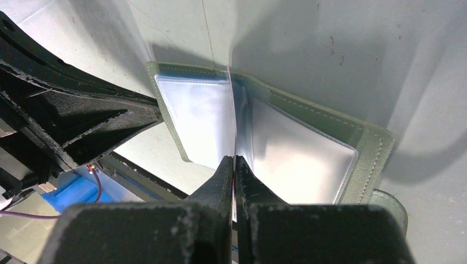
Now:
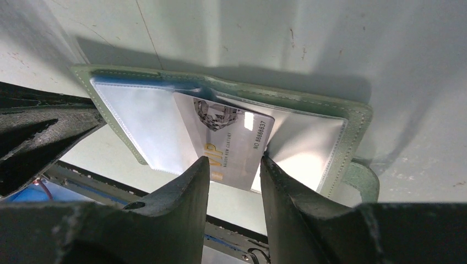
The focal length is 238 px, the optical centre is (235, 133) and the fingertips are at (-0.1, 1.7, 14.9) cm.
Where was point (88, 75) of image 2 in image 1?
[157, 70]
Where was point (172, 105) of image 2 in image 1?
[220, 101]
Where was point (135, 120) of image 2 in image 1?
[186, 116]
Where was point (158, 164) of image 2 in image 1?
[200, 162]
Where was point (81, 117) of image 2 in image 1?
[145, 111]
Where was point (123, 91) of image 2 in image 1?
[181, 86]
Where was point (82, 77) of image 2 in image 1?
[152, 73]
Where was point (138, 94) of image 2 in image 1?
[193, 89]
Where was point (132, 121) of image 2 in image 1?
[183, 117]
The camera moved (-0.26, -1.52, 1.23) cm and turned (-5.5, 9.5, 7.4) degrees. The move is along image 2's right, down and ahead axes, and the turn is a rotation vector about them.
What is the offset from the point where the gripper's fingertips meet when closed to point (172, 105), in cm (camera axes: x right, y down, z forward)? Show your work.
Same point in image 1: (220, 101)
Lens distortion: small
With the camera's turn undone = (220, 101) rotated by (5.5, -9.5, -7.4) degrees = (173, 81)
Parallax in y = 81 - 105 = -24 px
Pixels from centre = 81 - 133 = -52 px
Depth = (focal length × move down - pixels from centre × move ahead) / parallax = (238 × (-1.52) - (-52) × 1.23) / (-24) = (-361.76 - (-63.96)) / (-24) = -297.8 / (-24) = 12.4 cm
Right of the camera = (x - centre x) × depth / focal length = (172 - 235) × 12.4 / 238 = -3.3 cm
Down from the camera = (y - centre y) × depth / focal length = (105 - 133) × 12.4 / 238 = -1.5 cm
From the fingertips = (right, down, depth) - fingertips = (-3.3, -1.5, 12.4) - (-0.1, 1.7, 14.9) = (-3.2, -3.2, -2.5) cm
Would the fingertips close on that exact spot? no
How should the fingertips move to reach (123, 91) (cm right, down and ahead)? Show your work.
Same point in image 1: (181, 86)
Lens distortion: small
With the camera's turn undone = (181, 86) rotated by (5.5, -9.5, -7.4) degrees = (128, 69)
Parallax in y = 69 - 91 = -22 px
Pixels from centre = 69 - 133 = -64 px
Depth = (focal length × move down - pixels from centre × move ahead) / parallax = (238 × (-1.52) - (-64) × 1.23) / (-22) = (-361.76 - (-78.72)) / (-22) = -283.04 / (-22) = 12.9 cm
Right of the camera = (x - centre x) × depth / focal length = (123 - 235) × 12.9 / 238 = -6.1 cm
Down from the camera = (y - centre y) × depth / focal length = (91 - 133) × 12.9 / 238 = -2.3 cm
From the fingertips = (right, down, depth) - fingertips = (-6.1, -2.3, 12.9) - (-0.1, 1.7, 14.9) = (-6.0, -4.0, -2.0) cm
Would the fingertips close on that exact spot? no
